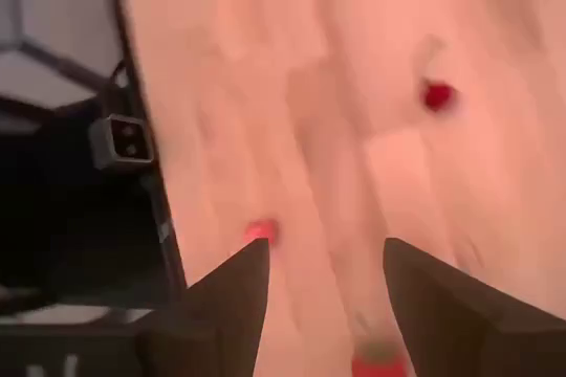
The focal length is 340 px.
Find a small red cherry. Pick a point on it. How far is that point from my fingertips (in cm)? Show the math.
Where the fingertips would meet: pixel (331, 247), depth ≈ 10.9 cm
Small red cherry: pixel (438, 94), depth ≈ 24.0 cm
Ahead = object depth − fingertip depth = 24.0 − 10.9 = 13.1 cm
Right of the fingertips ≈ 8.9 cm
Down from the fingertips ≈ -8.6 cm
Total distance = √(ahead² + right² + down²) = √(13.1² + 8.9² + (-8.6)²) = 18.0 cm
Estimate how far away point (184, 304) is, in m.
0.063
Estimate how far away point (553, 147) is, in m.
0.220
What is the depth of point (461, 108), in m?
0.241
